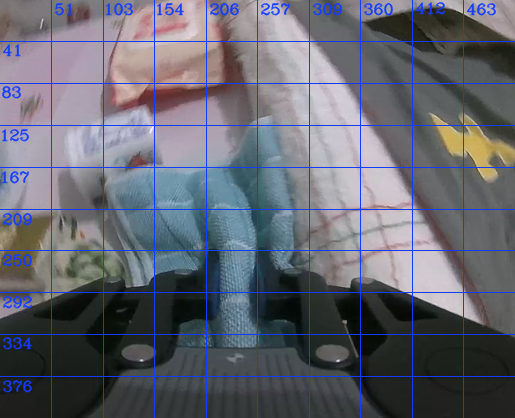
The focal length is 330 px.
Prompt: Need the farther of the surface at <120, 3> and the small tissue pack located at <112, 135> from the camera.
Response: surface at <120, 3>

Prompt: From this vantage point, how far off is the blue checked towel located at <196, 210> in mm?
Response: 165

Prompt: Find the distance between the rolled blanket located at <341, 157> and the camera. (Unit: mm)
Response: 199

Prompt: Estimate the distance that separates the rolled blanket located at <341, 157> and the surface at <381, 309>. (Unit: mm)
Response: 137

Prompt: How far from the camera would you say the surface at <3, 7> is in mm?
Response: 1087

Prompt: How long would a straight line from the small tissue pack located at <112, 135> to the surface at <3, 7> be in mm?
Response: 1794

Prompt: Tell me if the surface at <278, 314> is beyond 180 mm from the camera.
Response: no

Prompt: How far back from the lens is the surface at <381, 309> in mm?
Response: 77

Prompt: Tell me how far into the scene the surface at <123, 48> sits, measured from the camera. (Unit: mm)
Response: 321

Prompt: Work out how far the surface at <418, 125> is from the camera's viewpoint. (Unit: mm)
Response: 246

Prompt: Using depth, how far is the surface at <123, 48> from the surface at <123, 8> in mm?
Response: 1500

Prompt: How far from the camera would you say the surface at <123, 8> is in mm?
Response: 1408

